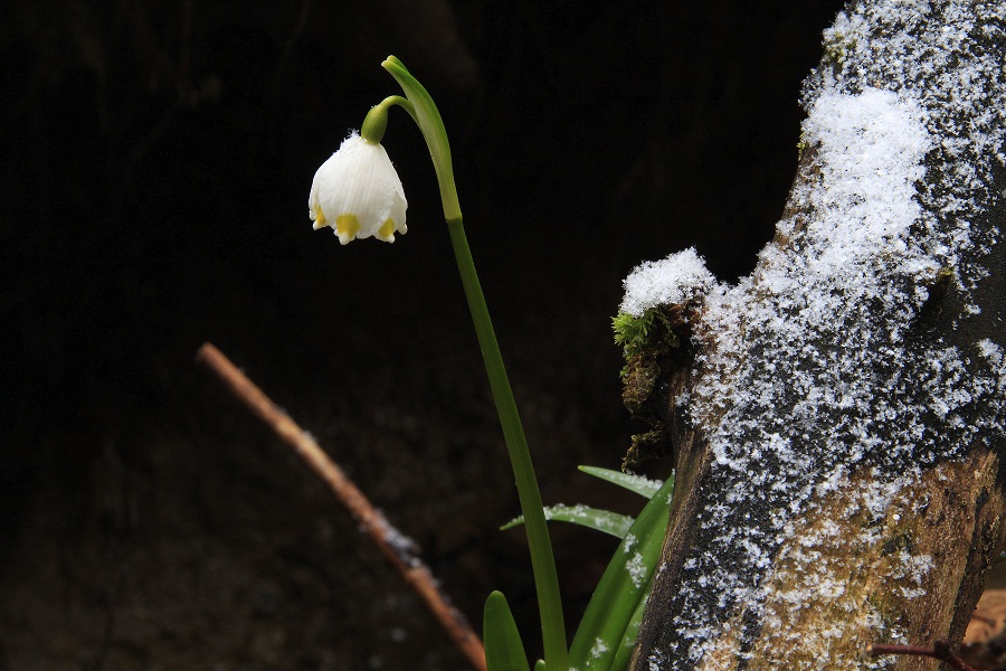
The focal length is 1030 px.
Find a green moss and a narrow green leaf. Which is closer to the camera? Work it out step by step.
Green moss: at (644, 332), depth ≈ 21.4 cm
Narrow green leaf: at (584, 519), depth ≈ 27.3 cm
Compare the depths: 21.4 < 27.3
Closer: green moss
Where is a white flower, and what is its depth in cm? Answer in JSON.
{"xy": [358, 192], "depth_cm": 21.7}
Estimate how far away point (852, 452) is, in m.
0.194
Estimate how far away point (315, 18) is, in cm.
37.6
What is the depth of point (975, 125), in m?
0.208
